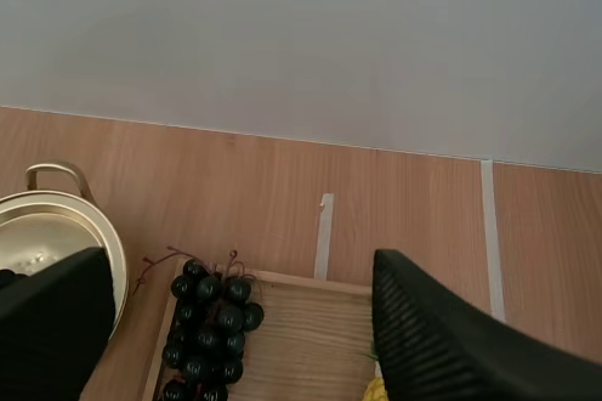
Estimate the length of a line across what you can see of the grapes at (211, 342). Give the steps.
Real size ≈ 6.4 cm
Edge pixels: (167, 335), (244, 348)
Size in the image = √((244 − 167)² + (348 − 335)²) = 78 px
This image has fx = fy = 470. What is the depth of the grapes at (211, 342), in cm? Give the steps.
Depth = focal length × real size ÷ size in the image = 470 × 6.4 ÷ 78 = 38.6 cm
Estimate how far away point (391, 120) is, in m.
0.457
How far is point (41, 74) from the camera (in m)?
0.471
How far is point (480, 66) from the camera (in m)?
0.366
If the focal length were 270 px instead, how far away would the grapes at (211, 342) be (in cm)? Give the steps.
Depth = focal length × real size ÷ size in the image = 270 × 6.4 ÷ 78 = 22.2 cm
